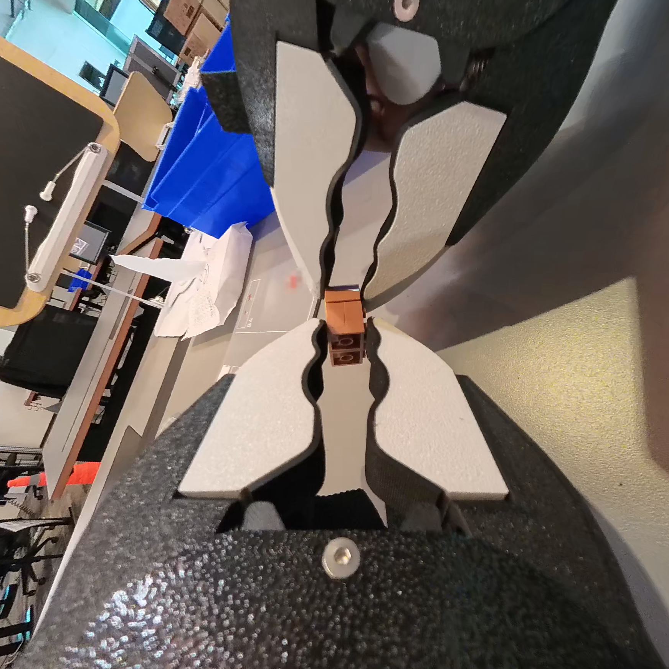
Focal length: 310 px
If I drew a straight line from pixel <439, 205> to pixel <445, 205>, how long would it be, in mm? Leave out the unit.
2

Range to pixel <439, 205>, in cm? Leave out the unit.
10.5

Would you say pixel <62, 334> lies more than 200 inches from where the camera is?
No.

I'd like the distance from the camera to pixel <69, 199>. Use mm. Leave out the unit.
425

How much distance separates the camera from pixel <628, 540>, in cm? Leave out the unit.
9.2

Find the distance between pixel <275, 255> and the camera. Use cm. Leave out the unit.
32.8

